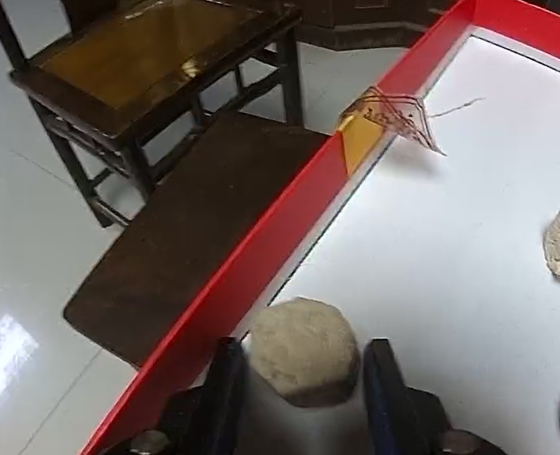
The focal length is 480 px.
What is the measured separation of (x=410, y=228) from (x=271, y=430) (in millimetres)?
79

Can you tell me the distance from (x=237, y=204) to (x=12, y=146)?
4.291 ft

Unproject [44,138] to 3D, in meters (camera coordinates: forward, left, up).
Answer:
(1.485, 0.808, 0.303)

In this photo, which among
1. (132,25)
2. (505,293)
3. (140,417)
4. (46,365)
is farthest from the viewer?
(46,365)

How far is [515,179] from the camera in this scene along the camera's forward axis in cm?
16.5

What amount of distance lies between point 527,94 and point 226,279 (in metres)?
0.17

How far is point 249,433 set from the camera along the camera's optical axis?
0.12 metres

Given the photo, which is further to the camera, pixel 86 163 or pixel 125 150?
pixel 86 163

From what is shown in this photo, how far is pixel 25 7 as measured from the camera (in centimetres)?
233.5

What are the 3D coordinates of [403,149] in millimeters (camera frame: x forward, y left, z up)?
(176, -46, 29)

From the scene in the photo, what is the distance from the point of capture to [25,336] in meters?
1.03

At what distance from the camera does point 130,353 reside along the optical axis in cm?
46.8

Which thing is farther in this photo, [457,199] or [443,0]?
[443,0]

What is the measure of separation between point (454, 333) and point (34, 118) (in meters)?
1.78

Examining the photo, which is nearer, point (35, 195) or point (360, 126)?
point (360, 126)

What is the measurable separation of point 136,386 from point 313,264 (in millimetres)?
69

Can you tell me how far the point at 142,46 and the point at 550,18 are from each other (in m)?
0.76

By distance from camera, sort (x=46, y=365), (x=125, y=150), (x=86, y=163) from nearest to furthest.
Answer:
1. (x=125, y=150)
2. (x=46, y=365)
3. (x=86, y=163)

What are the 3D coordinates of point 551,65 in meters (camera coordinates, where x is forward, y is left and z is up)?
(0.206, -0.136, 0.082)

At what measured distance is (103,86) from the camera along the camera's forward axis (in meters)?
0.74

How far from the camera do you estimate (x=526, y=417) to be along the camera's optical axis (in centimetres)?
11.5

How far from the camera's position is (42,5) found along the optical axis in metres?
2.28

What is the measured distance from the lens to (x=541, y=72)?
0.669ft
